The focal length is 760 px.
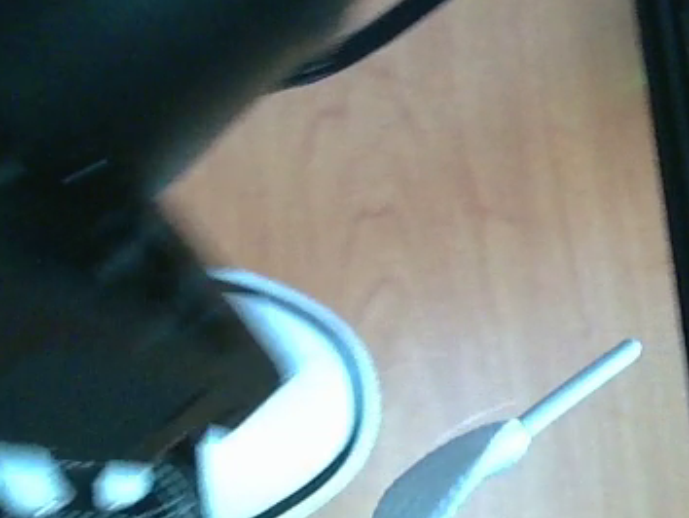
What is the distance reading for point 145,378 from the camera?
3.37 inches

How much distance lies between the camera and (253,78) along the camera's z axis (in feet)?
0.311

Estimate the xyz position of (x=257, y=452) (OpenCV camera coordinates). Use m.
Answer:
(-0.023, 0.051, 0.199)

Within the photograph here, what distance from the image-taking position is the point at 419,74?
0.314m

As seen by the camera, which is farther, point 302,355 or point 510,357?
point 510,357

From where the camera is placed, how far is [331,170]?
0.940 ft

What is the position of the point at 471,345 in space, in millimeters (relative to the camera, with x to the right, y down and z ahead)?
(48, 32, 281)

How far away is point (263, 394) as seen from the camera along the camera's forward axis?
0.342 feet

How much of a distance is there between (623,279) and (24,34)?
281 millimetres

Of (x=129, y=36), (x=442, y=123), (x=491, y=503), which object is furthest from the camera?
(x=442, y=123)

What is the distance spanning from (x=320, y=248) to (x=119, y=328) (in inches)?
7.85

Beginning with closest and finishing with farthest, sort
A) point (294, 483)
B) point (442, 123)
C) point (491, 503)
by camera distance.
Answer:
point (294, 483) < point (491, 503) < point (442, 123)

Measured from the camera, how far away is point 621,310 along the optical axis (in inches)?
12.15

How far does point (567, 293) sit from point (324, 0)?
234mm

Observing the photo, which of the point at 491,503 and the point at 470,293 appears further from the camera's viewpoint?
the point at 470,293

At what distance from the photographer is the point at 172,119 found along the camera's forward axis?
0.091m

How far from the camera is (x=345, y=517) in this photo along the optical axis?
0.801 ft

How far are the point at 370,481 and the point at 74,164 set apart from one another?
188 millimetres

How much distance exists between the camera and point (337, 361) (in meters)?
0.217

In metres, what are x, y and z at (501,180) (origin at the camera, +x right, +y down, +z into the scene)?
(0.064, -0.032, 0.310)

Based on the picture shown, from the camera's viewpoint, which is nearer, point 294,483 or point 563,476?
point 294,483

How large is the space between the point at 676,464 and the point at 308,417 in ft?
0.560
